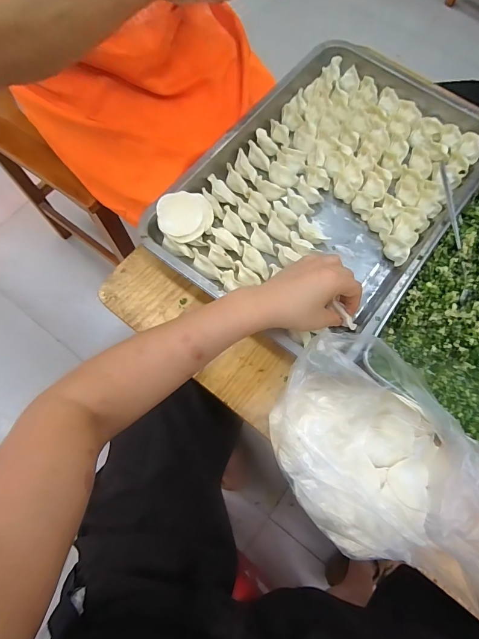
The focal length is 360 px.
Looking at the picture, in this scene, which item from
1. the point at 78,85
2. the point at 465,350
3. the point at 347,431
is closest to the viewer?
the point at 347,431

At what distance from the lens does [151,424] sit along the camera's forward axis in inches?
19.17

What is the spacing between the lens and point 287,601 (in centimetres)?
48.5

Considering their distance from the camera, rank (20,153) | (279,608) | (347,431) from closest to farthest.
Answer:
(347,431) < (279,608) < (20,153)

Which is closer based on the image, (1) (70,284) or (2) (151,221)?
(2) (151,221)

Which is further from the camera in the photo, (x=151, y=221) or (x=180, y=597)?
(x=151, y=221)

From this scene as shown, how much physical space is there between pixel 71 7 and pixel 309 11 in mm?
1691

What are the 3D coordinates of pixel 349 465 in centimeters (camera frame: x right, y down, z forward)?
(11.9, 15.8, 36.1)

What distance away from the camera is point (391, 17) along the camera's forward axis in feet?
4.939

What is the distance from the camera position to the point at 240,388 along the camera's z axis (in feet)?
1.476

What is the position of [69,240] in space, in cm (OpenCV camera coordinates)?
(-48.4, -21.8, 110.1)

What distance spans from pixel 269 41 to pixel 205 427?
6.102 feet

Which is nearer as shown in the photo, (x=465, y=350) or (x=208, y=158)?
(x=465, y=350)

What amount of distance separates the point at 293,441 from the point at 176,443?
187mm

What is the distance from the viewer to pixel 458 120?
0.558m

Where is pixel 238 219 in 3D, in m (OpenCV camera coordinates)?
(0.002, -0.135, 0.511)

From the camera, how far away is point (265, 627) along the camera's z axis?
0.426m

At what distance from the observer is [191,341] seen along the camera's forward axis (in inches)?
13.90

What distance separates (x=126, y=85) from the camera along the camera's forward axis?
567 mm

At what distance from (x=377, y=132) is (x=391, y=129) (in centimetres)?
2.8

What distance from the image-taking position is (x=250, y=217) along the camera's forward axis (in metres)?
0.518

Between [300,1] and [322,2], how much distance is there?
94 millimetres

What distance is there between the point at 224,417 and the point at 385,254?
1.066 ft
